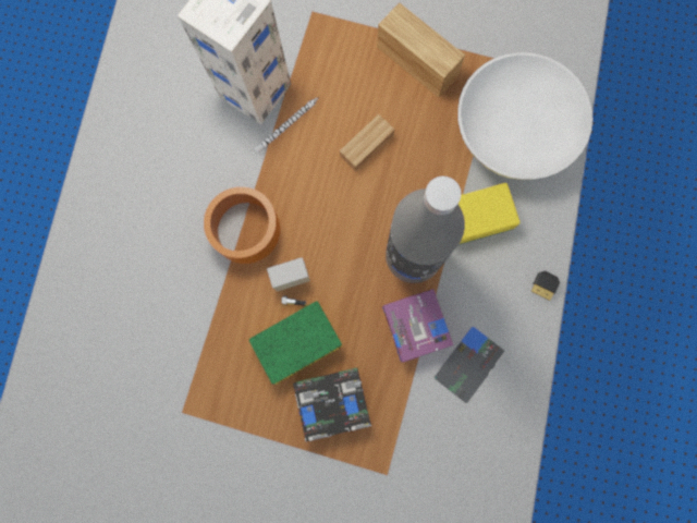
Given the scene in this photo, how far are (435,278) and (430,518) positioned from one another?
0.995 ft

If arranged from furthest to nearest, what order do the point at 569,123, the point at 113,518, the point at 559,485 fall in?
the point at 559,485, the point at 569,123, the point at 113,518

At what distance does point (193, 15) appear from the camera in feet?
2.219

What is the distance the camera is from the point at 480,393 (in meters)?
0.807

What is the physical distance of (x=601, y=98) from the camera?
1.588 meters

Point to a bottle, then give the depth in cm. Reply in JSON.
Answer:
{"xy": [425, 231], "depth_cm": 61.0}

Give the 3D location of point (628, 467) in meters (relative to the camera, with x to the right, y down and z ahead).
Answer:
(0.645, 0.474, 1.437)

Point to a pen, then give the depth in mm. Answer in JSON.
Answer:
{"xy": [285, 125], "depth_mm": 863}

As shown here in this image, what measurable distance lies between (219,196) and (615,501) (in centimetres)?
117.6

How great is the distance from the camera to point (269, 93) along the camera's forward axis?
0.831 metres

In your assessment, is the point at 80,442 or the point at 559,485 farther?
the point at 559,485

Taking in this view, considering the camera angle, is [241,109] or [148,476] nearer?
[148,476]

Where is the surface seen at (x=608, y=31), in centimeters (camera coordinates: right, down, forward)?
(67.3, -59.6, 161.8)

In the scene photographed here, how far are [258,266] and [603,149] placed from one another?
1.089m

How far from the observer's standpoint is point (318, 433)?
77.3 centimetres

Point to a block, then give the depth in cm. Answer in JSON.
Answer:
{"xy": [367, 143], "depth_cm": 84.1}

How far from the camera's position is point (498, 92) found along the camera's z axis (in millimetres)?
861

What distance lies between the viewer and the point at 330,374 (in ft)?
2.577

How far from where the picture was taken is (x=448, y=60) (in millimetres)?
817

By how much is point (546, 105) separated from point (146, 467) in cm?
71.7
